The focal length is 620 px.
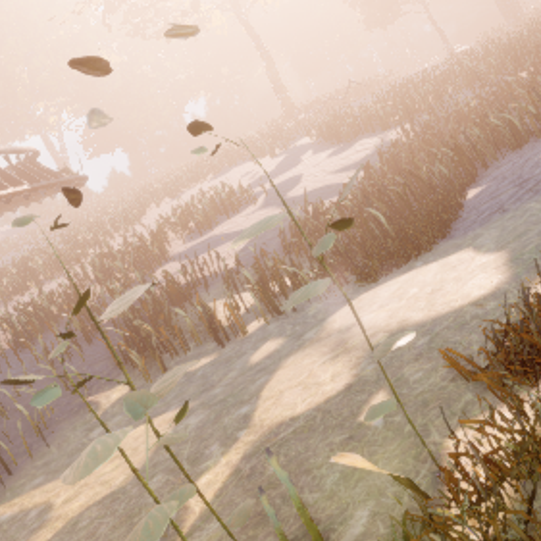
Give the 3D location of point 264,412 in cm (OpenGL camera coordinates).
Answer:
(-4, -180, -853)

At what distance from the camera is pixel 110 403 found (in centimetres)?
1401

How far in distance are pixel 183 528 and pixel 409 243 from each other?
22.4ft

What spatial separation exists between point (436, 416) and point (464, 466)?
0.92 m

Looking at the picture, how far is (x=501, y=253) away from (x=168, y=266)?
14970 millimetres

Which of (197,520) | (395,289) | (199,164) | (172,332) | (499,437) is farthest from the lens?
(199,164)

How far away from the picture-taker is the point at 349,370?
8061 mm

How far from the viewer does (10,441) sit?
14.2 metres

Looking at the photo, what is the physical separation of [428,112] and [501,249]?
16774 mm

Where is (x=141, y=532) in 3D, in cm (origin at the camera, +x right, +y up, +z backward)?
(-63, -128, -339)

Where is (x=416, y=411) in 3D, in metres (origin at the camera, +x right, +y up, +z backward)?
(1.41, -1.28, -6.01)

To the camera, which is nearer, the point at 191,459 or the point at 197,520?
the point at 197,520

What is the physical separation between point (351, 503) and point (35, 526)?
6515 millimetres

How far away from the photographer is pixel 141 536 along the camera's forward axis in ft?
11.1

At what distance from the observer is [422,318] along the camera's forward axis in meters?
8.17

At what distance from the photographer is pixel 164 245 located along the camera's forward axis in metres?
25.8

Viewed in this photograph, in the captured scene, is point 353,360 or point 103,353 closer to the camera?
point 353,360

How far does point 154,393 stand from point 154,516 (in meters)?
0.98

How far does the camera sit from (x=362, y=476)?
5558 millimetres

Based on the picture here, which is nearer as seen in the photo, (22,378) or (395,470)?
(22,378)

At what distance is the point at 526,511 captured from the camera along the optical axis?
13.2 ft

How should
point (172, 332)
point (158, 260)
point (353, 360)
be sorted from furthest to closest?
point (158, 260), point (172, 332), point (353, 360)

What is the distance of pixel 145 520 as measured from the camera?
3471 millimetres
